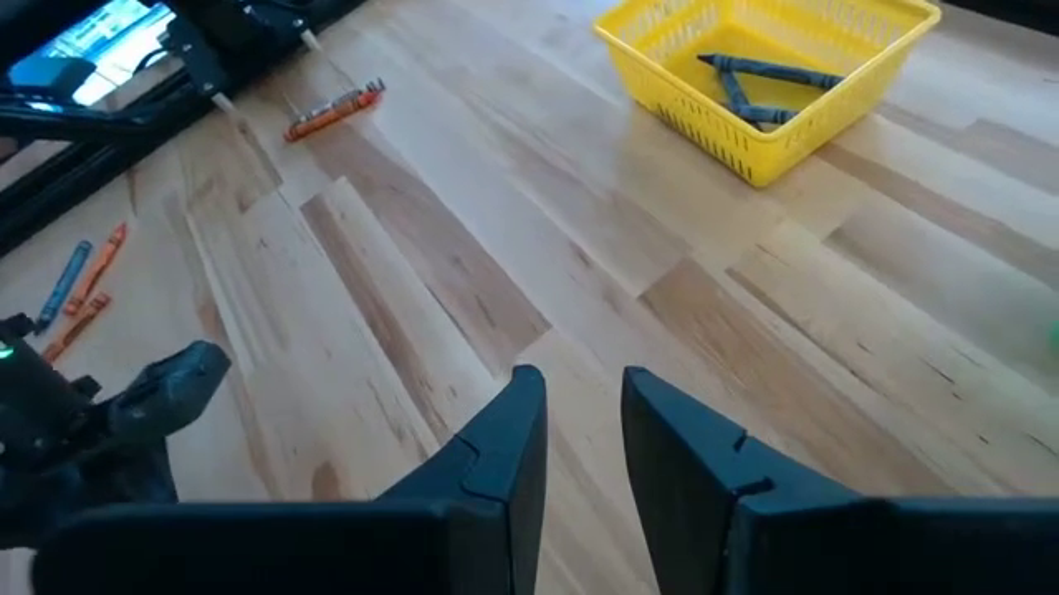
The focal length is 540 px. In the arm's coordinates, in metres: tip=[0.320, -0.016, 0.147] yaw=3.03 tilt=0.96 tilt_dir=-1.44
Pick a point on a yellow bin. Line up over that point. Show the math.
Yellow bin: pixel (848, 38)
Spot straight below the gripper: (680, 520)
Offset right in the image: about 0.132 m
Offset up in the image: about 0.247 m
Image right, in the arm's axes = (cos(yaw), sin(yaw)) = (cos(3.03), sin(3.03)) = (-0.994, 0.111)
Image up, in the arm's axes = (-sin(yaw), cos(yaw)) = (-0.111, -0.994)
Move = offset right * image right + offset up * image up = 0.132 * (-0.994, 0.111) + 0.247 * (-0.111, -0.994) = (-0.159, -0.231) m
New position = tip + move = (0.320, -0.016) + (-0.159, -0.231) = (0.161, -0.247) m
Distance to move = sqrt((-0.159)^2 + (-0.231)^2) = 0.280 m
Lined up before moving (within 0.02 m)? 0.280 >= 0.02, so no
